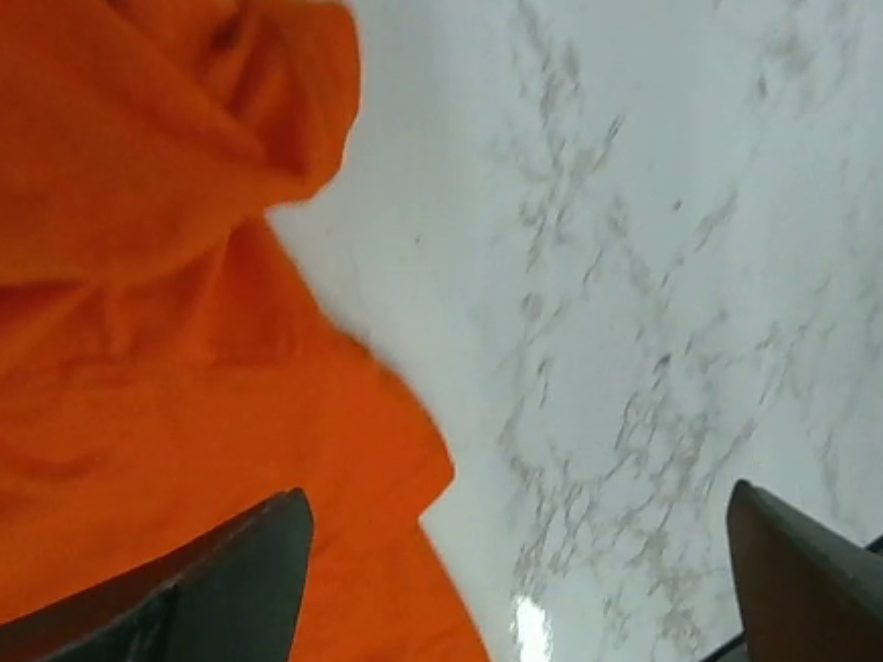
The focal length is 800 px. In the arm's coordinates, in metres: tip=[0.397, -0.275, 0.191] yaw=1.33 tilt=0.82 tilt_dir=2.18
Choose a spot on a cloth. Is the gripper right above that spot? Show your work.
Cloth: pixel (104, 365)
Spot straight below the gripper: (255, 350)
Offset right in the picture ≈ -0.048 m
Offset up in the picture ≈ 0.001 m
Picture right, in the arm's axes = (cos(yaw), sin(yaw)) = (cos(1.33), sin(1.33)) = (0.238, 0.971)
Picture up, in the arm's axes = (-sin(yaw), cos(yaw)) = (-0.971, 0.238)
Move = offset right · picture right + offset up · picture up = -0.048 · (0.238, 0.971) + 0.001 · (-0.971, 0.238) = (-0.012, -0.046) m
Target = tip + move = (0.397, -0.275) + (-0.012, -0.046) = (0.385, -0.321) m
Length of the move = √((-0.012)² + (-0.046)²) = 0.048 m
Lined up (within 0.02 m)? 0.048 ≥ 0.02, so no
